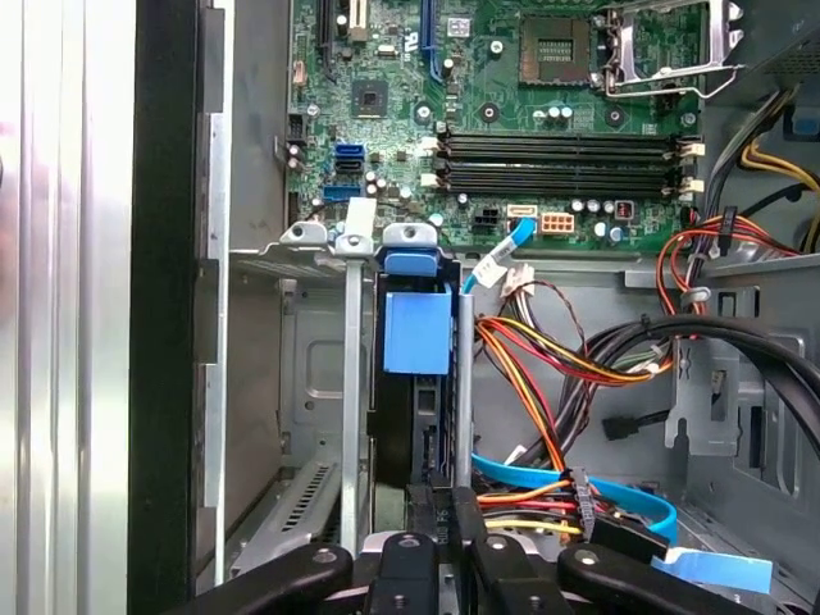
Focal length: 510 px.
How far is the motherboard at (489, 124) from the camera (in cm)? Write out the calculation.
Physical size ≈ 24.5 cm
Edge pixels: (289, 123), (697, 126)
Size in the image = sqrt((697 - 289)^2 + (126 - 123)^2) = 408 px
Depth = focal length * physical size / size in the image = 510 * 24.5 / 408 = 30.6 cm
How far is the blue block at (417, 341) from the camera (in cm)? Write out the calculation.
Physical size ≈ 2.6 cm
Edge pixels: (416, 373), (419, 293)
Size in the image = sqrt((419 - 416)^2 + (373 - 293)^2) = 80 px
Depth = focal length * physical size / size in the image = 510 * 2.6 / 80 = 16.6 cm
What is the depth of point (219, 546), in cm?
15.6
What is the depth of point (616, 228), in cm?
29.7
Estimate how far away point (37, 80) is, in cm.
32.4
